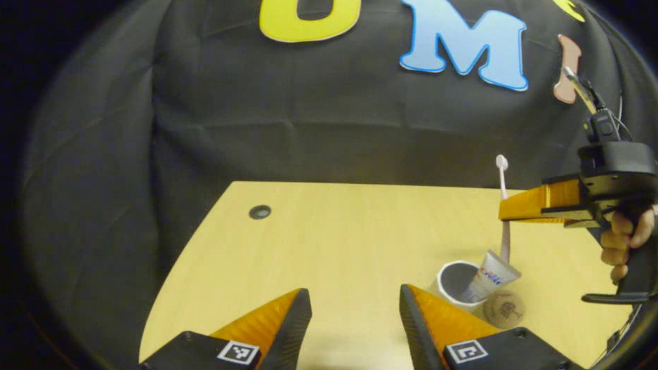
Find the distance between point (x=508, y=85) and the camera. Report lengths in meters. I'd estimate 0.418 meters.
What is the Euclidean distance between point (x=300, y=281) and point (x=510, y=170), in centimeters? Somewhere around 70.5 centimeters.
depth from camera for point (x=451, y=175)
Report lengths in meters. Approximately 0.586 meters.
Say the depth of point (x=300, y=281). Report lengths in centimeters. Point (x=300, y=281) sits about 35.6 centimeters away.
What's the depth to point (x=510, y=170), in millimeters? Roughly 549 millimeters.
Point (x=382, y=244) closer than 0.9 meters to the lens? Yes.
